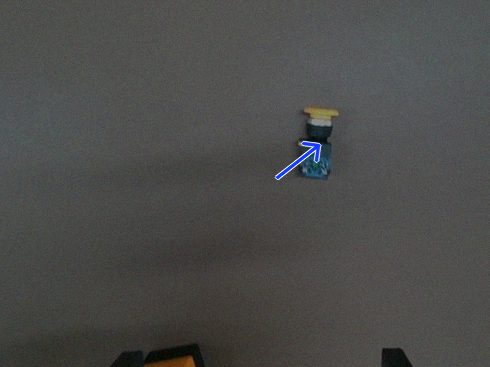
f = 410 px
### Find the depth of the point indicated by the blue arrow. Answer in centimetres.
45.1 cm

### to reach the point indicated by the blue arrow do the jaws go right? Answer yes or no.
yes

